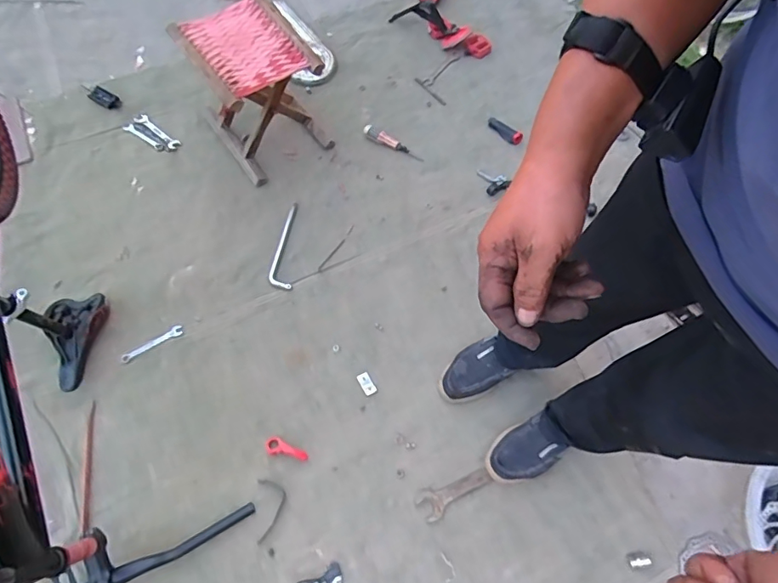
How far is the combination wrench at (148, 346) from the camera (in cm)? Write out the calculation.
Opposite edges: (121, 359), (183, 328)
Physical span across the line of sight ≈ 16.2 cm
Span in the image = √((183 - 121)² + (359 - 328)²) = 69 px
Focal length ≈ 480 px
Depth = focal length × physical span / span in the image = 480 × 16.2 / 69 = 112.7 cm
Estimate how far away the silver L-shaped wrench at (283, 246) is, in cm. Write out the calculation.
Opposite edges: (293, 204), (287, 291)
Physical span across the line of sight ≈ 22.5 cm
Span in the image = √((293 - 287)² + (291 - 204)²) = 87 px
Depth = focal length × physical span / span in the image = 480 × 22.5 / 87 = 124.1 cm
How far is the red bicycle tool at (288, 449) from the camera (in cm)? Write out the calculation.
Opposite edges: (264, 445), (307, 453)
Physical span across the line of sight ≈ 9.2 cm
Span in the image = √((307 - 264)² + (453 - 445)²) = 44 px
Depth = focal length × physical span / span in the image = 480 × 9.2 / 44 = 100.4 cm
